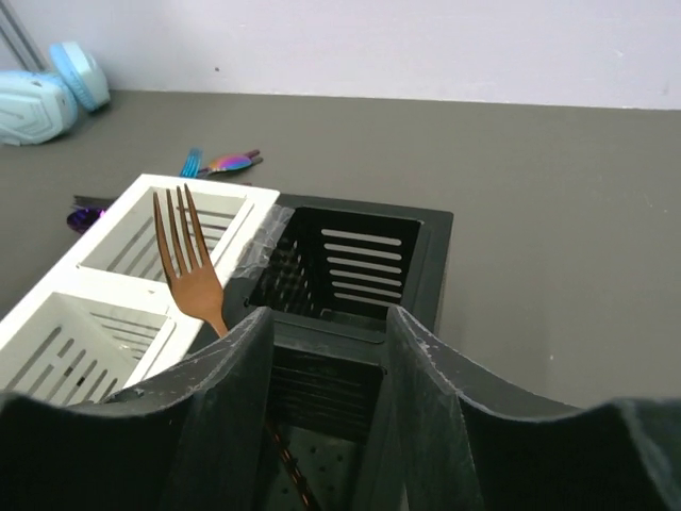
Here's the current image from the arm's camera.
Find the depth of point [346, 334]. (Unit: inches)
Roughly 7.3 in.
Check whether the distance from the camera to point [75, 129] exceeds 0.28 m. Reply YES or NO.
YES
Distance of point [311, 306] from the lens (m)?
Its depth is about 0.304 m.
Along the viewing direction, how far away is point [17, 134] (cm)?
I'd estimate 58.7 cm.
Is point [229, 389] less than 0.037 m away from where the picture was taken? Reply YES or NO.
NO
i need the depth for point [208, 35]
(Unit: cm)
I'd estimate 59.9 cm.
